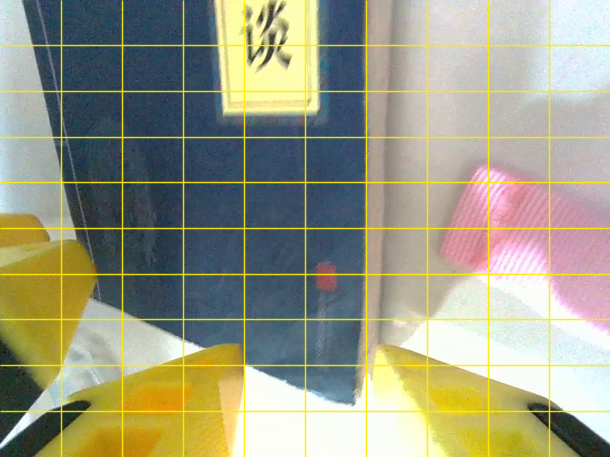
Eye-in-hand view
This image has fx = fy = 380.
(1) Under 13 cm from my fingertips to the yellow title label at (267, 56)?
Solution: yep
